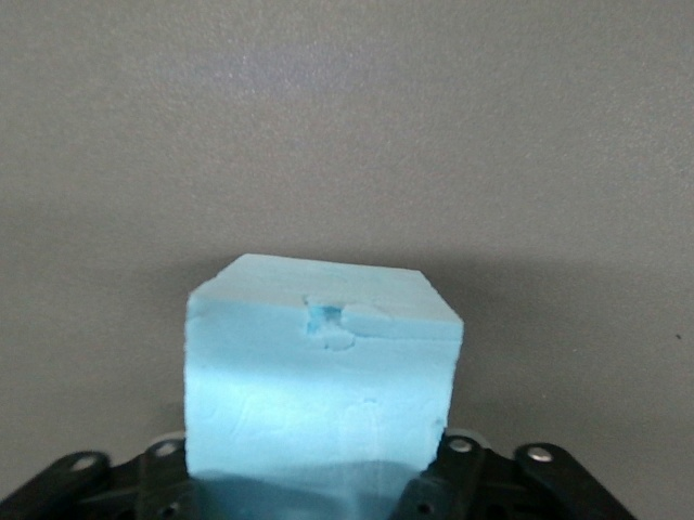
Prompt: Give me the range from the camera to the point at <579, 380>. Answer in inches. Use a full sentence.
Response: The point at <579, 380> has a depth from the camera of 6.0 inches.

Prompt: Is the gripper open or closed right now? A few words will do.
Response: Partly open, around the block

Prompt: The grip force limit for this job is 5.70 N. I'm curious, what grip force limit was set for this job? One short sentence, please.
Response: The grip force limit is 5.70 N.

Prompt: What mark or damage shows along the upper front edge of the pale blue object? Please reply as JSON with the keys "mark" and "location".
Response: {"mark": "chipped dent with a crack", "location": "upper front edge"}

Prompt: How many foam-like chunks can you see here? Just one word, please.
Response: One

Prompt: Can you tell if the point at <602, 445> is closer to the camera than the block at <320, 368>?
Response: nope

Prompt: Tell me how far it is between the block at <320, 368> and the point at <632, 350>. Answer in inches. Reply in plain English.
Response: Straight-line distance, the block at <320, 368> to the point at <632, 350>: 4.8 inches.

